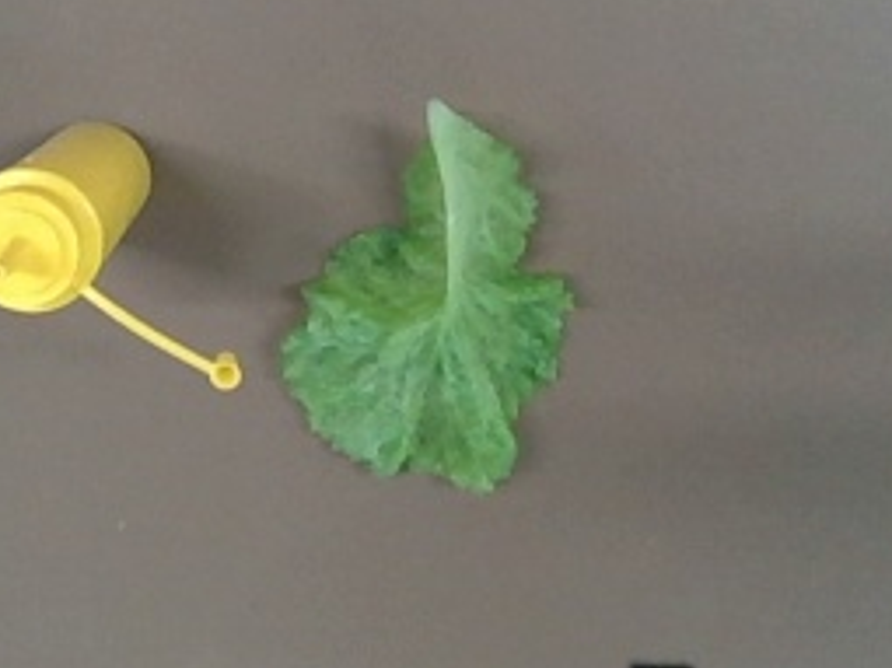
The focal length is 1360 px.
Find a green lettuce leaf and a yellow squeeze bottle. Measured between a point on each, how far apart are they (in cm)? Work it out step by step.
Green lettuce leaf: at (418, 354), depth ≈ 57.0 cm
Yellow squeeze bottle: at (47, 222), depth ≈ 42.3 cm
Gap across the image ≈ 13.8 cm
Depth gap = 57.0 − 42.3 = 14.7 cm
Total distance = √(gap across the image² + depth gap²) = √(13.8² + 14.7²) = 20.2 cm
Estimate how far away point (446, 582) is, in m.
0.611
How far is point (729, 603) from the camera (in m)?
0.611
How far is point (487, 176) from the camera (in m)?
0.547
